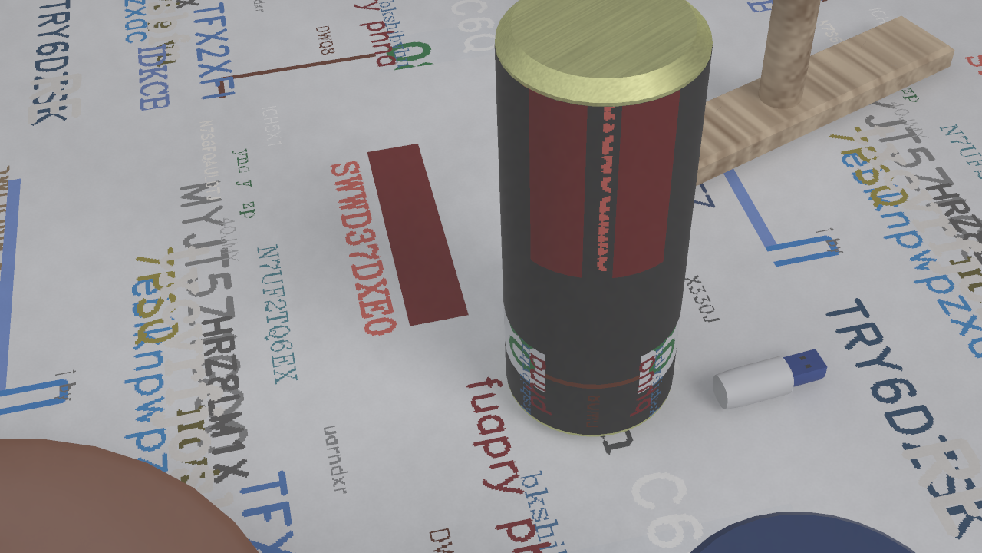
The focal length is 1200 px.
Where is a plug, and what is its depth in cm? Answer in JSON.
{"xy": [767, 379], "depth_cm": 37.1}
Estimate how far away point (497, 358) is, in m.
0.394
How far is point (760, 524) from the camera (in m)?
0.235
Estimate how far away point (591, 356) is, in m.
0.339
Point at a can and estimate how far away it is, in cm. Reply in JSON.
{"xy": [597, 202], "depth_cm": 29.7}
